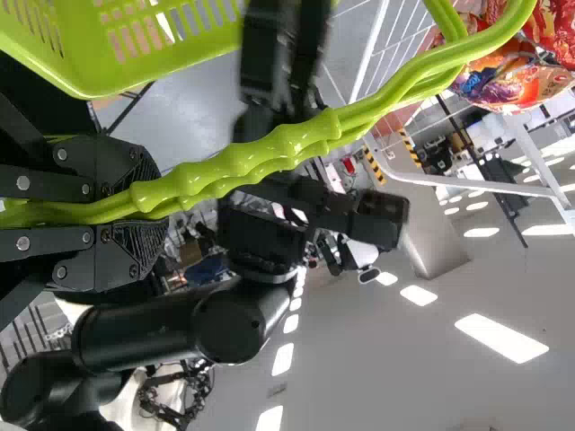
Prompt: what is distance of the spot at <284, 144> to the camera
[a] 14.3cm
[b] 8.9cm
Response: a

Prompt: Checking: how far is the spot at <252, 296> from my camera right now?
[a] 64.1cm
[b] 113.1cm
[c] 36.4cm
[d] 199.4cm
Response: c

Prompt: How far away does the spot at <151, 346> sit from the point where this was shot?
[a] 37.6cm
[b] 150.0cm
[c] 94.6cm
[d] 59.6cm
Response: a

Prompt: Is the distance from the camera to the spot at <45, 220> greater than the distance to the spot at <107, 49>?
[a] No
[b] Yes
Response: a

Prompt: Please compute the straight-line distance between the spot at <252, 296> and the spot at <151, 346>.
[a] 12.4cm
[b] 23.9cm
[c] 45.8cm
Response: a

